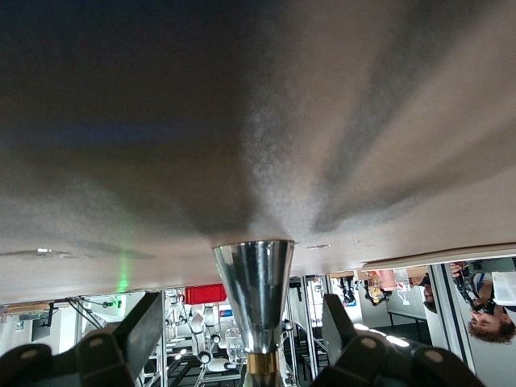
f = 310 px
Which way and how far, horizontally and vertically, to line the fingers up with the cup near (254, 283) in centimetres? Digits only. Count right and down as positive. -> (0.8, -2.6)
Camera distance of the cup near (254, 283) in centimetres? Digits only. -> 14.0
